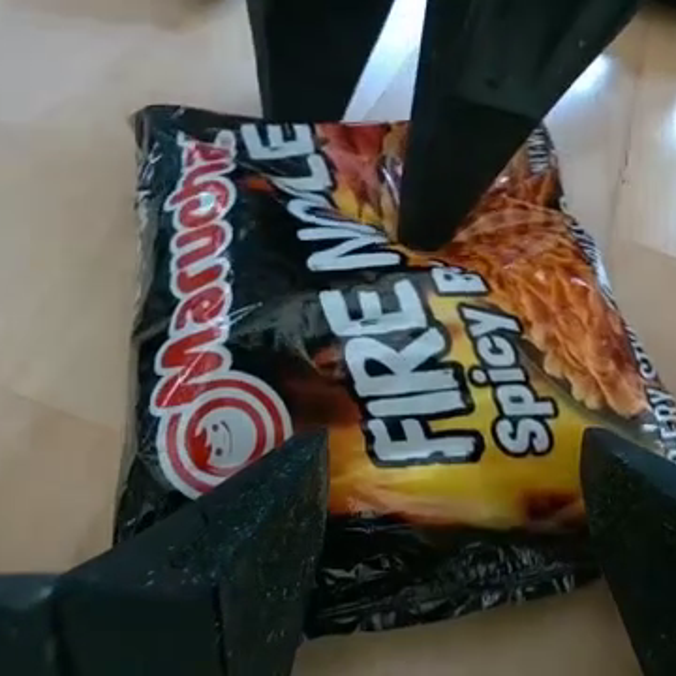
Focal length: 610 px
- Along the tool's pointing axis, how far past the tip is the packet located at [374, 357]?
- The packet located at [374, 357]: 0.6 inches.
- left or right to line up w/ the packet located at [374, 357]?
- The answer is left.
